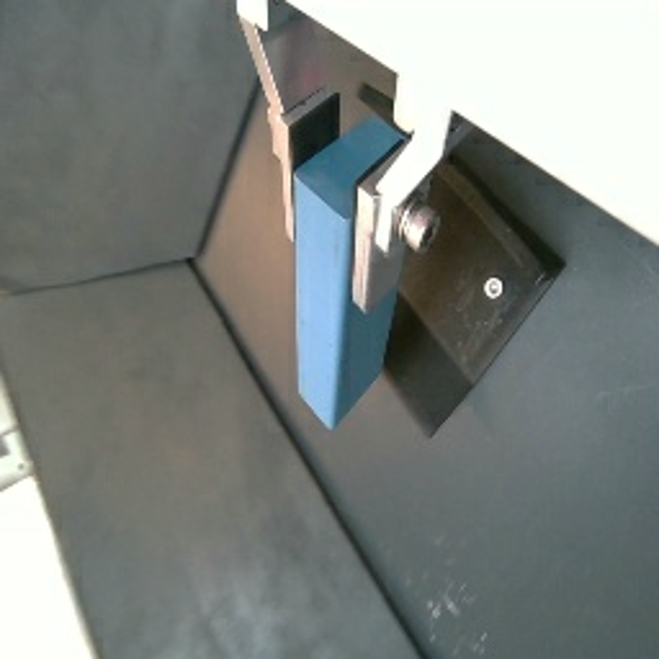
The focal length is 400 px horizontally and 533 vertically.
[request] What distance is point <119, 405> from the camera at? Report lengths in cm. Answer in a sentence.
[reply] Relative to the camera, point <119, 405> sits at a depth of 38 cm.
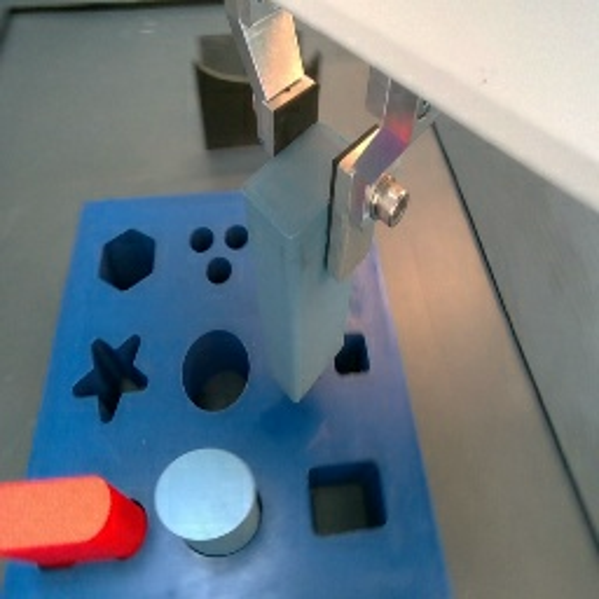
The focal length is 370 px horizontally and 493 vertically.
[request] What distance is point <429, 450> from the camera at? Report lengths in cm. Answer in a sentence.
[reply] Relative to the camera, point <429, 450> sits at a depth of 27 cm.
